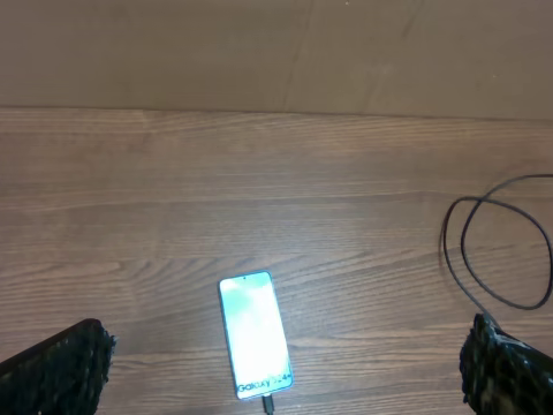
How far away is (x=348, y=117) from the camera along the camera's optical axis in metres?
0.680

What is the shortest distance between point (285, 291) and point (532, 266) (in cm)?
43.1

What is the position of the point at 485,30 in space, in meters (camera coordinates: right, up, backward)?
(0.302, 0.255, -0.524)

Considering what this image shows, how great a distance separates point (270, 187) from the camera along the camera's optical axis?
0.605 metres

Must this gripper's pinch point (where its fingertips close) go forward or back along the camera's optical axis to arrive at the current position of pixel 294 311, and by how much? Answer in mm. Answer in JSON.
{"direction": "forward", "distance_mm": 441}

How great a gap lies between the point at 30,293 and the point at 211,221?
252 millimetres

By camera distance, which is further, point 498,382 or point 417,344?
point 417,344

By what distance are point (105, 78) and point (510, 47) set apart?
0.616 m

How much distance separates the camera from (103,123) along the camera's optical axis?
0.607m

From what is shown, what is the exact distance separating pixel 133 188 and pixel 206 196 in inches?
4.34

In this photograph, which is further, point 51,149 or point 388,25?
point 51,149

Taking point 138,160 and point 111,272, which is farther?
point 138,160

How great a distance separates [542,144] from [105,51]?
31.40 inches

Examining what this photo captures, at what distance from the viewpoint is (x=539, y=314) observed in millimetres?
587

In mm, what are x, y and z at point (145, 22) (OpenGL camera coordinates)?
(-165, 234, -477)

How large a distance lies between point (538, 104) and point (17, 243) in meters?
0.911

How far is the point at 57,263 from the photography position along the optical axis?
51.8 cm

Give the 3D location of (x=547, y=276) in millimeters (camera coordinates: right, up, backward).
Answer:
(463, -117, -614)

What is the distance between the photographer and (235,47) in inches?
20.69

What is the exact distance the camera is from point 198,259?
1.790 ft

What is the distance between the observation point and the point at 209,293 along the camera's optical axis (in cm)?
53.0

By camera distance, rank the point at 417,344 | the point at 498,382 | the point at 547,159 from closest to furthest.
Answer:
the point at 498,382 → the point at 417,344 → the point at 547,159

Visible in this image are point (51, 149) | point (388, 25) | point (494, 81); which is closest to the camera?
point (388, 25)

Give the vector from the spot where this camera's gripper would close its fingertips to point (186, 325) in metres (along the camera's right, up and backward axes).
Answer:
(-0.125, -0.126, -0.415)

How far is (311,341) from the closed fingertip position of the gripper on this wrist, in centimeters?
45.8

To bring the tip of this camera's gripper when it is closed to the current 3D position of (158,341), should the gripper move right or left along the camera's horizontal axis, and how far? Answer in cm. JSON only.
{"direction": "left", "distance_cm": 15.8}

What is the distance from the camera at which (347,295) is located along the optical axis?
555 millimetres
